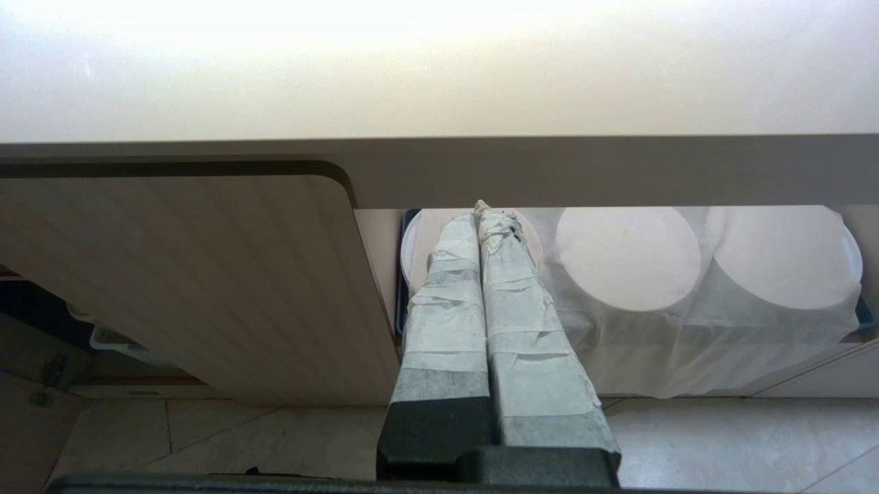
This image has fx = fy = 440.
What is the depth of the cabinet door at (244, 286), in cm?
50.2
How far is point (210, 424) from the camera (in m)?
1.079
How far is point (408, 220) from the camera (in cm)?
79.2
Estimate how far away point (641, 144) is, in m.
0.323
